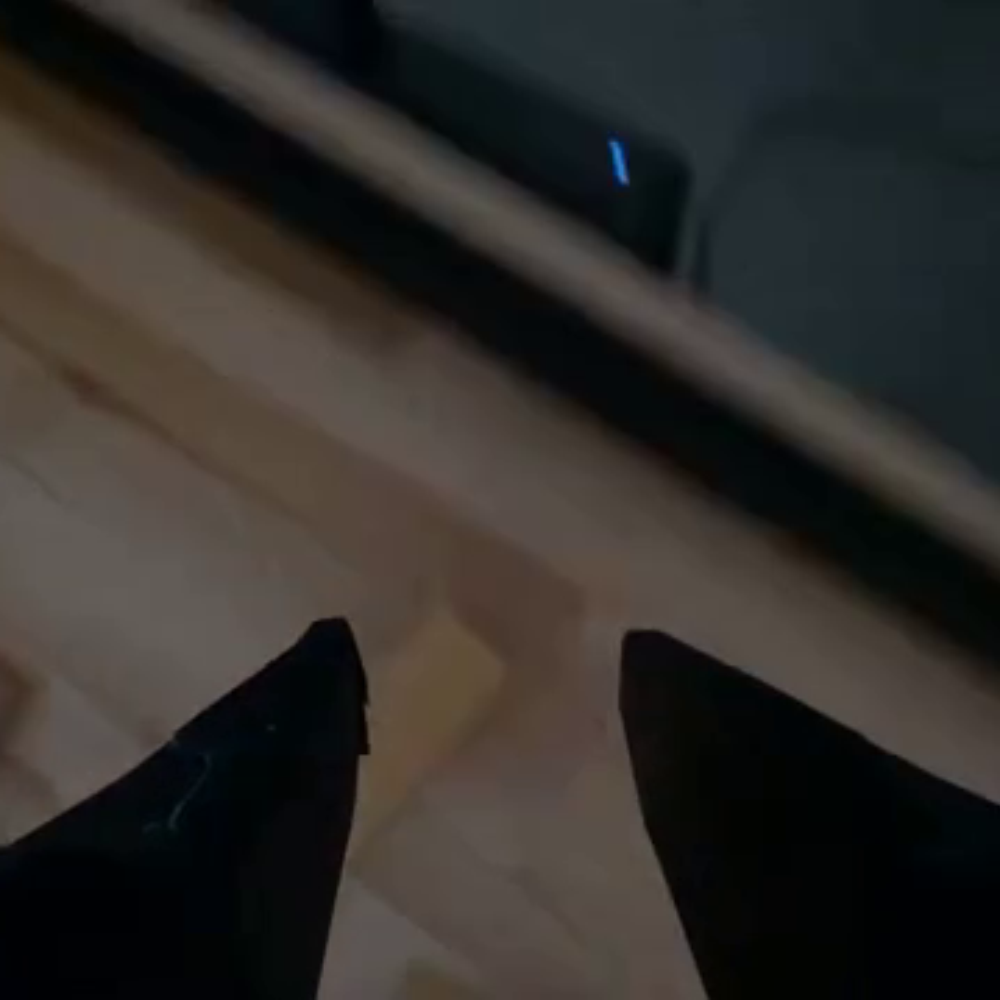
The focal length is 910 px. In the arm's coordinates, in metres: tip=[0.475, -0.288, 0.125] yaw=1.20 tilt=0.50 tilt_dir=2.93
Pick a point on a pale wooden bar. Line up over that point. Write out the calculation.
Pale wooden bar: at (441, 706)
Spot straight below the gripper: (497, 640)
Gap right in the picture ≈ -0.014 m
Gap up in the picture ≈ -0.016 m
Picture right, in the arm's axes = (cos(yaw), sin(yaw)) = (cos(1.20), sin(1.20)) = (0.362, 0.932)
Picture up, in the arm's axes = (-sin(yaw), cos(yaw)) = (-0.932, 0.362)
Move = gap right × picture right + gap up × picture up = -0.014 × (0.362, 0.932) + (-0.016) × (-0.932, 0.362) = (0.010, -0.019) m
Goal = tip + move = (0.475, -0.288) + (0.010, -0.019) = (0.485, -0.307) m
Length of the move = √(0.010² + (-0.019)²) = 0.021 m
Lined up before moving (within 0.02 m)? 0.021 ≥ 0.02, so no
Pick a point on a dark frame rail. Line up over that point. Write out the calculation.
Dark frame rail: at (686, 419)
Spot straight below the gripper: (497, 640)
Gap right in the picture ≈ 0.050 m
Gap up in the picture ≈ 0.058 m
Picture right, in the arm's axes = (cos(yaw), sin(yaw)) = (cos(1.20), sin(1.20)) = (0.362, 0.932)
Picture up, in the arm's axes = (-sin(yaw), cos(yaw)) = (-0.932, 0.362)
Move = gap right × picture right + gap up × picture up = 0.050 × (0.362, 0.932) + 0.058 × (-0.932, 0.362) = (-0.036, 0.068) m
Goal = tip + move = (0.475, -0.288) + (-0.036, 0.068) = (0.439, -0.220) m
Length of the move = √((-0.036)² + 0.068²) = 0.077 m
Lined up before moving (within 0.02 m)? 0.077 ≥ 0.02, so no
